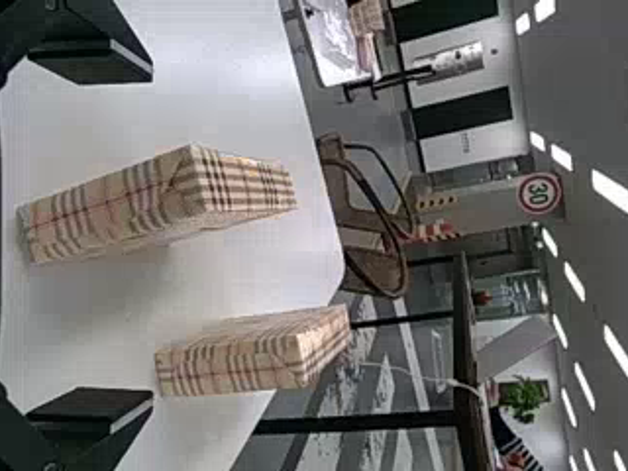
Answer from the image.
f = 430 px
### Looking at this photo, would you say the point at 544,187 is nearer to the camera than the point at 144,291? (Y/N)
N.

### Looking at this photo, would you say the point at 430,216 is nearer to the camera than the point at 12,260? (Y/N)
N.

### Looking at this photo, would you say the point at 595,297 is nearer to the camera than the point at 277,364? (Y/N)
N.

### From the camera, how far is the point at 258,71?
0.528 metres.

